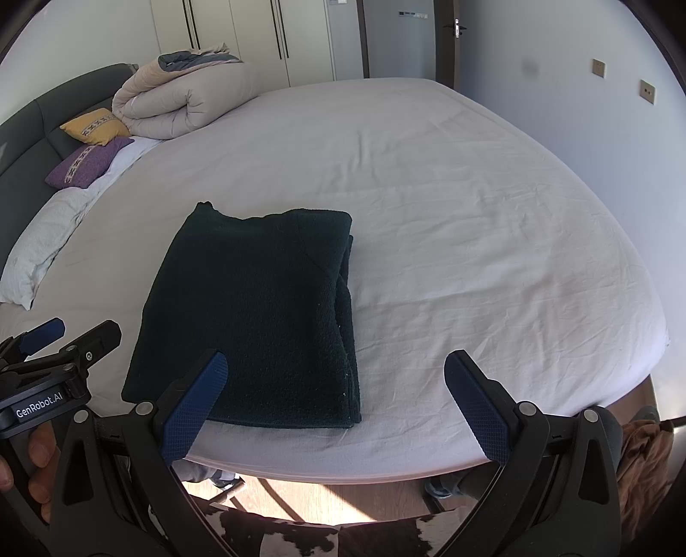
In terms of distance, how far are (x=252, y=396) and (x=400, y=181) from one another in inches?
12.26

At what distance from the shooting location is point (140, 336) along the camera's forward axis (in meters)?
0.199

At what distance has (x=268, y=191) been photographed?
1.178 ft

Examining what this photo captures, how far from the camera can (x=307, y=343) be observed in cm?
17.8

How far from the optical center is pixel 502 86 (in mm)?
1242

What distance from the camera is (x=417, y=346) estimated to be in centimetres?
18.0

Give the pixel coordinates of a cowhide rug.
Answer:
[326, 536]

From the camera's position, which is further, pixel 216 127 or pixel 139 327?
pixel 216 127

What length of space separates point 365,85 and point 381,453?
1307 mm

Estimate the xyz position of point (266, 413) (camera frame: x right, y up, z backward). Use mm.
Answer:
(-43, -85, -147)

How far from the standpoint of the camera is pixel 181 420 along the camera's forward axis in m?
0.065

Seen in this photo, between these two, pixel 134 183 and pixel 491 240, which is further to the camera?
pixel 134 183

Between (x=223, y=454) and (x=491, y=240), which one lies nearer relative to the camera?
(x=223, y=454)

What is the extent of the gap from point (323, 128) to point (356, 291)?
1.559 ft

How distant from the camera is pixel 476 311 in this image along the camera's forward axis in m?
0.188

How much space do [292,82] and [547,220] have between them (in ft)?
7.720

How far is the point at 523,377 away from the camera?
142 mm

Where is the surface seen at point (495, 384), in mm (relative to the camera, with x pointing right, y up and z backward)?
(55, -37, -73)
